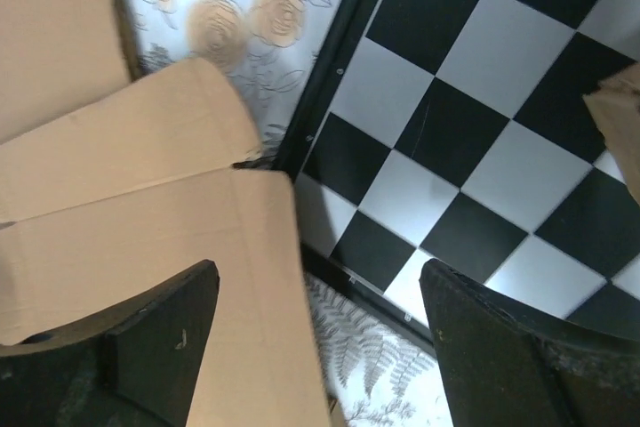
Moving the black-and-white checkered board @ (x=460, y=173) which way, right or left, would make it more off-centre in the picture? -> Right.
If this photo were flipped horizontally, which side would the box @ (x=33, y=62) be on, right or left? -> Right.
